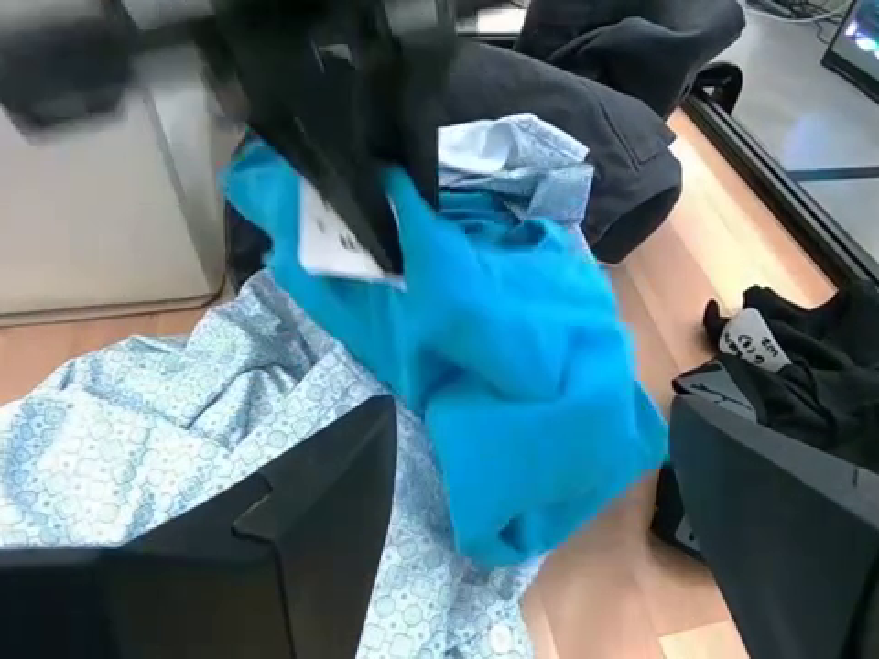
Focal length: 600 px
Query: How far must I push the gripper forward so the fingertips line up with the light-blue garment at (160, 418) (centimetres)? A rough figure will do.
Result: Around 12 centimetres
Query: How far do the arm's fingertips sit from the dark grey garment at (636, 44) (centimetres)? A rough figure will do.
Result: Around 38 centimetres
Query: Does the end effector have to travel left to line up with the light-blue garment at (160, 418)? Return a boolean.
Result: True
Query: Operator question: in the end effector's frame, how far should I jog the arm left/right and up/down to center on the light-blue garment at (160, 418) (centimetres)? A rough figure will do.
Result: 14 centimetres left and 6 centimetres down
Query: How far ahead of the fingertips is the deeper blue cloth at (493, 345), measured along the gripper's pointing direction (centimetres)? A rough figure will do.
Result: Around 7 centimetres
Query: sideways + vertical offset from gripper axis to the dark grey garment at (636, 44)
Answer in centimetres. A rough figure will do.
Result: 10 centimetres right and 10 centimetres up
